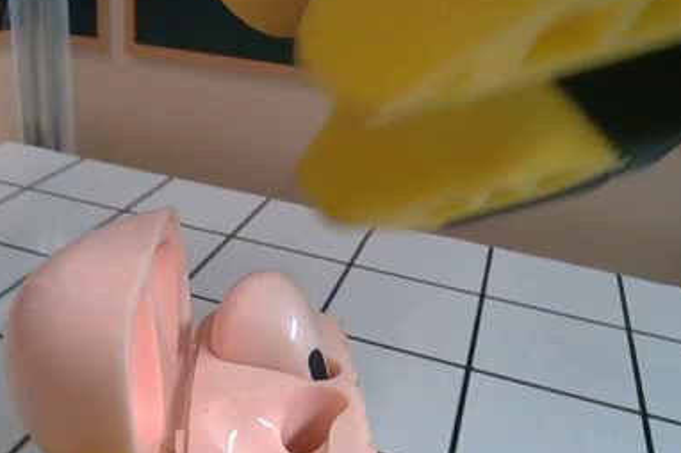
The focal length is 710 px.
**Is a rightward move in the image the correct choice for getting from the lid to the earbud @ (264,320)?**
yes

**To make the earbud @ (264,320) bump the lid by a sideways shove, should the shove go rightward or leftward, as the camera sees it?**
leftward

